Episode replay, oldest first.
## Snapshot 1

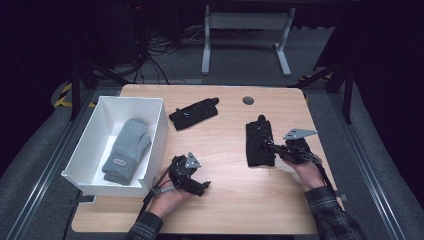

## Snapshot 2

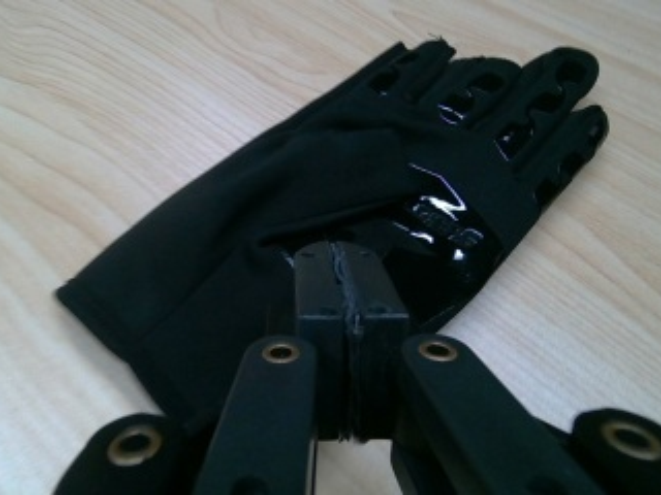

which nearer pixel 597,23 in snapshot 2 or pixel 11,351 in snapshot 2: pixel 11,351 in snapshot 2
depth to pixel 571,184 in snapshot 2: 18.3 centimeters
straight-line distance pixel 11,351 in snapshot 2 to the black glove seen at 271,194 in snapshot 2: 9.8 centimeters
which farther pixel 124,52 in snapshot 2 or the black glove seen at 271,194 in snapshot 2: pixel 124,52 in snapshot 2
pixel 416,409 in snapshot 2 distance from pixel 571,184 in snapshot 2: 15.1 centimeters
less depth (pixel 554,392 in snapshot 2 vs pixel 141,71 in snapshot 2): pixel 554,392 in snapshot 2
